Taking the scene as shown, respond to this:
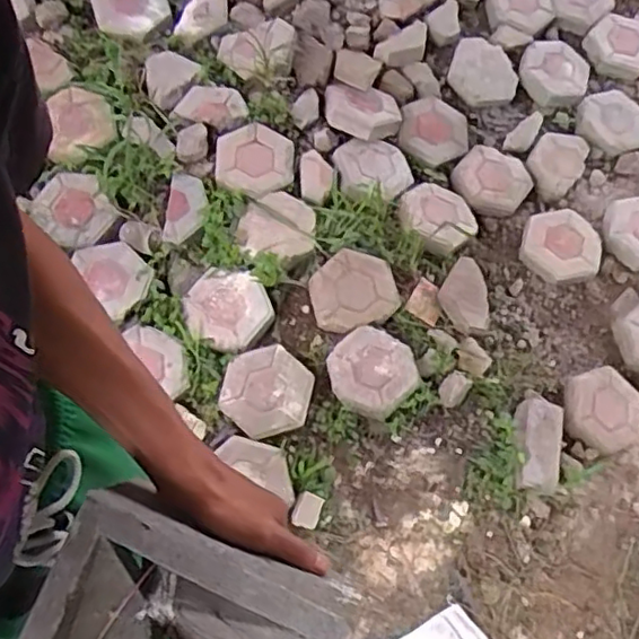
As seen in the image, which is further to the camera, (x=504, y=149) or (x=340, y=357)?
(x=504, y=149)

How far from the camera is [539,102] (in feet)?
6.21

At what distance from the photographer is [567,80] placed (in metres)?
1.89

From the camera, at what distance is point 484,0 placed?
1.90 meters

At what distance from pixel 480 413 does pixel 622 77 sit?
3.714 ft

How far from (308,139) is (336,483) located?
0.85 meters

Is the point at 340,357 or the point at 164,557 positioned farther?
the point at 340,357

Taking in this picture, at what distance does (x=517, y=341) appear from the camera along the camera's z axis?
1.68 metres

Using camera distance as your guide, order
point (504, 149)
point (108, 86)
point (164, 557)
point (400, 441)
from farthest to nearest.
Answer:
point (504, 149), point (108, 86), point (400, 441), point (164, 557)

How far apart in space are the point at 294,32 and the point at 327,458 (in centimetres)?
106.4

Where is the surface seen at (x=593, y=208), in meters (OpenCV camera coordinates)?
(0.719, -0.292, 1.795)

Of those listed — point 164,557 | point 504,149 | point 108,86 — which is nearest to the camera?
point 164,557

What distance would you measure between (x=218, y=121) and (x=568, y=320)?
3.319 feet

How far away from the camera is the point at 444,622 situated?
1439mm

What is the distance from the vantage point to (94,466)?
585 mm

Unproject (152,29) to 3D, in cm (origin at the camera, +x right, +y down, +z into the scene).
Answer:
(-42.3, -73.5, 173.5)

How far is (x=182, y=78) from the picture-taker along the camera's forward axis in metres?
1.72

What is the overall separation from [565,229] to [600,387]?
40.5cm

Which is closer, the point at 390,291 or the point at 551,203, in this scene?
the point at 390,291

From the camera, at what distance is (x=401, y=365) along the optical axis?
4.990ft

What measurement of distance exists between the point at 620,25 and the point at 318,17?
2.882 feet

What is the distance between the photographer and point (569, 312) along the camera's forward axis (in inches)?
68.31

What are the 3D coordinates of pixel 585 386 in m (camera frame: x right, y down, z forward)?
(0.642, 0.162, 1.650)
